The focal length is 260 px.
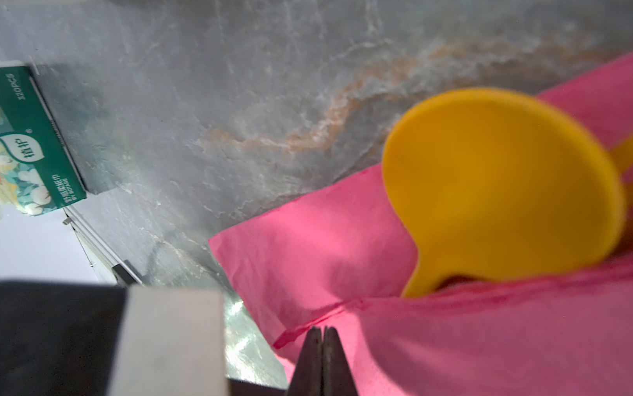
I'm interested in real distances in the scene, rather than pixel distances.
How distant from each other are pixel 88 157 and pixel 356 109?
30.5cm

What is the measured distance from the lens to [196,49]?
10.4 centimetres

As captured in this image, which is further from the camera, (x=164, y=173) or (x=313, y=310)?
(x=164, y=173)

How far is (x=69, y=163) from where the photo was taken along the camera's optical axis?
11.80 inches

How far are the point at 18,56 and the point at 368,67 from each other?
39.2cm

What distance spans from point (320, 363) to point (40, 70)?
13.55 inches

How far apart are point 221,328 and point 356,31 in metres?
0.075

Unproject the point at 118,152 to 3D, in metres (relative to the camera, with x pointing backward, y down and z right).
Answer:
(-0.204, -0.033, -0.152)

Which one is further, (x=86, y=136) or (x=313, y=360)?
(x=86, y=136)

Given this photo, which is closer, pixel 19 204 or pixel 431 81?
pixel 431 81

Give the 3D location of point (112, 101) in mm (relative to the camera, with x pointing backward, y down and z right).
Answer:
(-174, -60, -134)

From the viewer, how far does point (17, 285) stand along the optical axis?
0.152 feet

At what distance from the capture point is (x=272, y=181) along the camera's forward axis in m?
0.109

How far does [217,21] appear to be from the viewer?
92mm

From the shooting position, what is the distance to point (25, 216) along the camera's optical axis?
46.8 cm

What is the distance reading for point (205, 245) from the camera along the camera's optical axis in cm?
17.4

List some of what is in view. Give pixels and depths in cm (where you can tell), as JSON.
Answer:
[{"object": "orange spoon", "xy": [501, 178]}, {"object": "tissue box", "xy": [15, 141], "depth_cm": 26.6}]

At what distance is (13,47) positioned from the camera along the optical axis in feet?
0.884
